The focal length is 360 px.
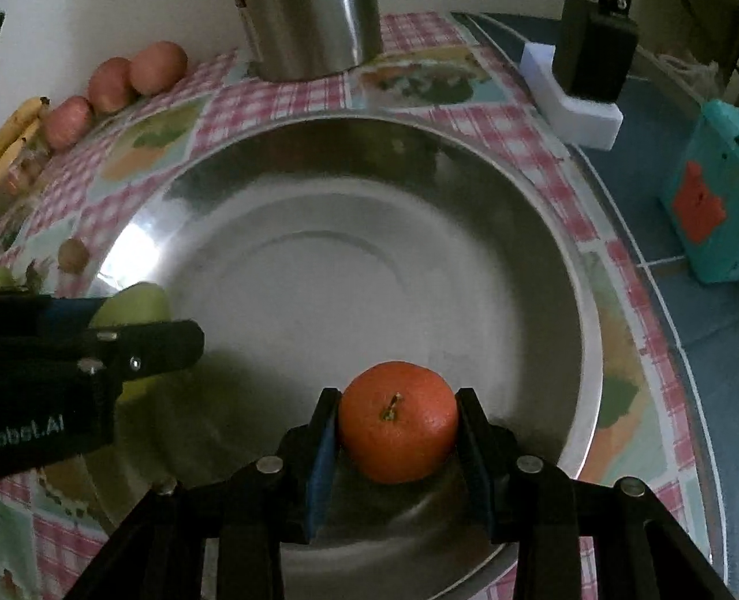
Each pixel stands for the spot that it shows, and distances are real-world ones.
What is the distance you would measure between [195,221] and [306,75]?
17.3 centimetres

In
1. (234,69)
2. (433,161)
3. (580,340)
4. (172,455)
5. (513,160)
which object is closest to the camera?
(580,340)

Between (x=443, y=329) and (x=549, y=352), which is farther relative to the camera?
(x=443, y=329)

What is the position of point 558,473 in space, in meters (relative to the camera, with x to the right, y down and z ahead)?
(0.044, 0.041, 0.068)

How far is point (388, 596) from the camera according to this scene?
79 mm

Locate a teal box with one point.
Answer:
[737, 194]

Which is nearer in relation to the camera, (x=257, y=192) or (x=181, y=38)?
(x=257, y=192)

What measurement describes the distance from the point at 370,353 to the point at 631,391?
11.6cm

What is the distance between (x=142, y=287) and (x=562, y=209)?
20.3 centimetres

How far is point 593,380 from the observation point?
0.09 meters

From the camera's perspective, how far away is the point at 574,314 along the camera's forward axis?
10.7 centimetres

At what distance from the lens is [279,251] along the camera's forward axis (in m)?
0.17

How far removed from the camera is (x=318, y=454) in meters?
0.08

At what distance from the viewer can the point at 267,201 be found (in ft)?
0.61

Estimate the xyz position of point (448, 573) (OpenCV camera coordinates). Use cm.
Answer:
(2.2, 8.0, 7.9)

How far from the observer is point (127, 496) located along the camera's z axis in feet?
0.34

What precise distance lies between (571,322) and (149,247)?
0.20 m

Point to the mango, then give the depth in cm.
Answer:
[134,304], 11.6 cm

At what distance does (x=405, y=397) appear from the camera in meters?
0.10
